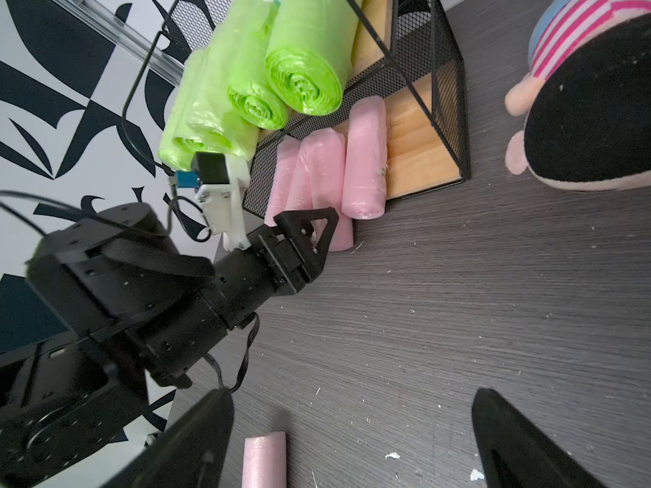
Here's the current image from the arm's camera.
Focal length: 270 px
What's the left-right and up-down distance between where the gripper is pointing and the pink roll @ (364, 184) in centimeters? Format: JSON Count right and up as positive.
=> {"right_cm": 0.6, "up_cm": 0.9}
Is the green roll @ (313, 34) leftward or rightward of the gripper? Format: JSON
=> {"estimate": "left"}
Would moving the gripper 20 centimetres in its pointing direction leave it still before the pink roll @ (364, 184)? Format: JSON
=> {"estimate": true}
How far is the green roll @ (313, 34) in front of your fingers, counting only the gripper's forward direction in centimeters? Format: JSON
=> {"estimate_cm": 12.7}
